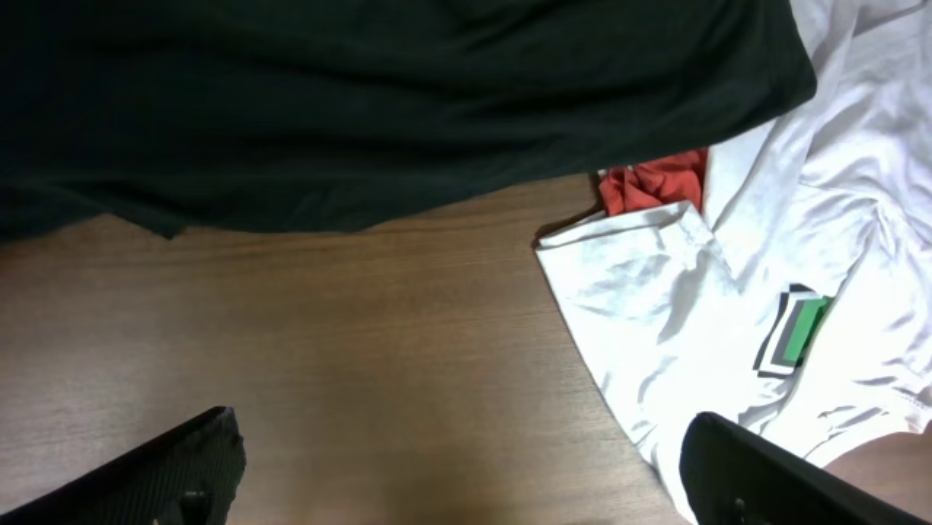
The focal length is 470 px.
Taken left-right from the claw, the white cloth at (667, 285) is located 14.4 cm to the right.
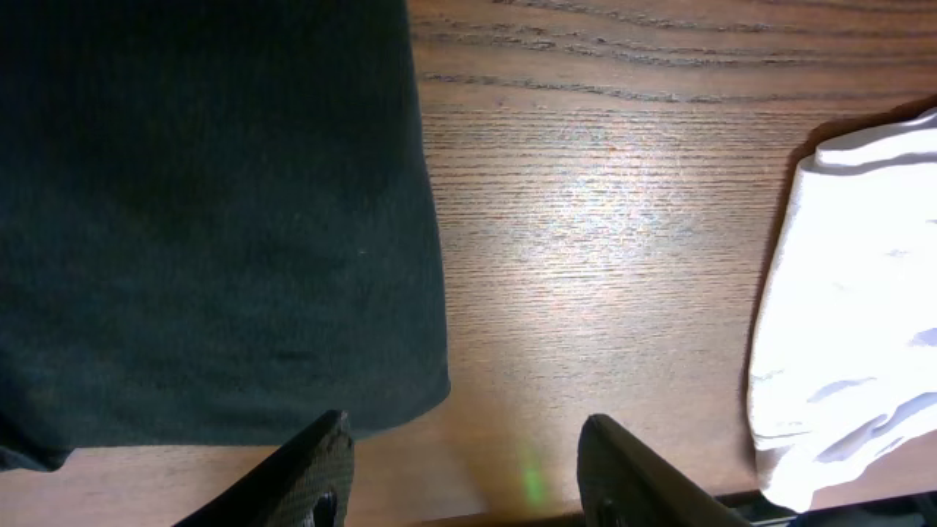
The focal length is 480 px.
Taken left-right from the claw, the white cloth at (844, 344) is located 17.1 cm to the right.
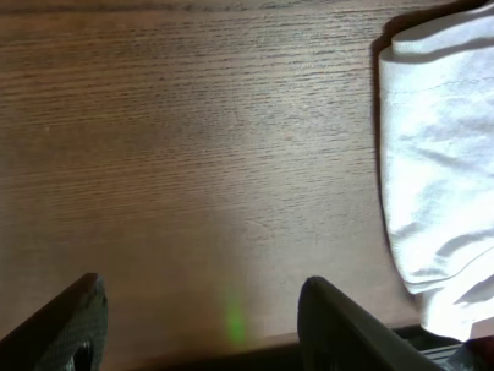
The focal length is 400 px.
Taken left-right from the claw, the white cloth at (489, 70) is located 11.2 cm to the right.
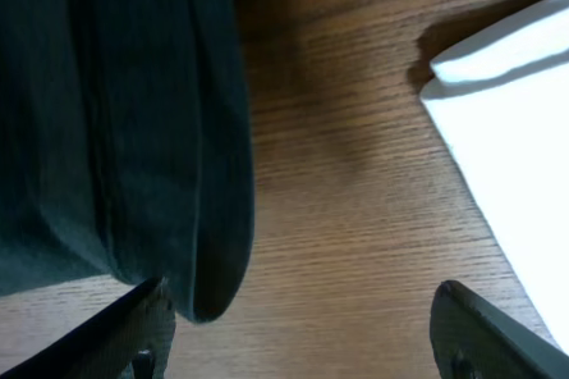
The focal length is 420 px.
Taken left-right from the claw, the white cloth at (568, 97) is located 5.8 cm to the right.
